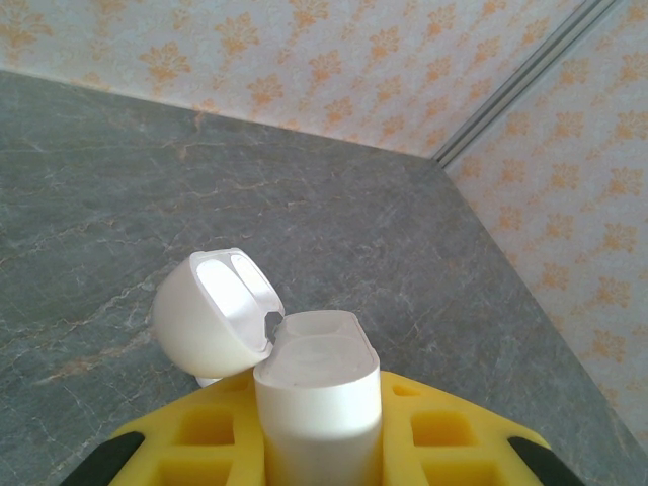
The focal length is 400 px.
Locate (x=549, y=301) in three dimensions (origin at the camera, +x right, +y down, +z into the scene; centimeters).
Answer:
(43.9, 10.9, 75.4)

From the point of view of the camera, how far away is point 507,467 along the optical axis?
0.054m

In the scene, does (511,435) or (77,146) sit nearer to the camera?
(511,435)

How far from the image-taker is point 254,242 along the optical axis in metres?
0.427

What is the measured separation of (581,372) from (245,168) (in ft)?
2.048

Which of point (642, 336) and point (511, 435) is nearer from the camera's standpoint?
point (511, 435)

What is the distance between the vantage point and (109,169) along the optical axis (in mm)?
382

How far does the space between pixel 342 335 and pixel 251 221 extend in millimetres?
374

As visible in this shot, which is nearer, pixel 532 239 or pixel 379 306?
pixel 379 306

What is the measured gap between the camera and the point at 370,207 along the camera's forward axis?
0.600m

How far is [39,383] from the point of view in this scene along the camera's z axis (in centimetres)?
25.2

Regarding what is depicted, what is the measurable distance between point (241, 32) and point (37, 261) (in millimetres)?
348

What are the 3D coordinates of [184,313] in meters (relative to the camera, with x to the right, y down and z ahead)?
(-0.022, 0.011, 0.065)

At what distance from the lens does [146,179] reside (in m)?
0.398

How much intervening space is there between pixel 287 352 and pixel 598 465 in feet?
2.117

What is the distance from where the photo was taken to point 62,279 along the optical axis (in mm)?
297

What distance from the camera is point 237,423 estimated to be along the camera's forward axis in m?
0.065

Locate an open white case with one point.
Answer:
(320, 400)
